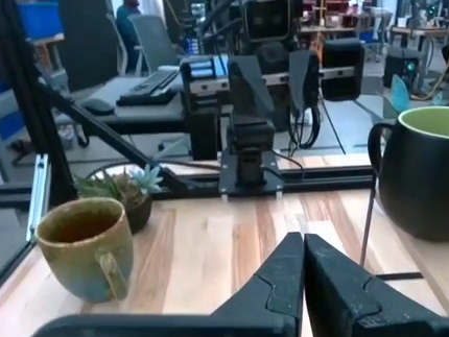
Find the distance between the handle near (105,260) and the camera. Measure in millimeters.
Roughly 392 mm from the viewpoint.
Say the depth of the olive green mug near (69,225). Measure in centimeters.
Estimated at 46.2 cm.
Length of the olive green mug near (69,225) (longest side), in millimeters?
Roughly 144 mm at its longest.
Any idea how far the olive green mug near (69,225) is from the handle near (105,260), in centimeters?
~11.6 cm
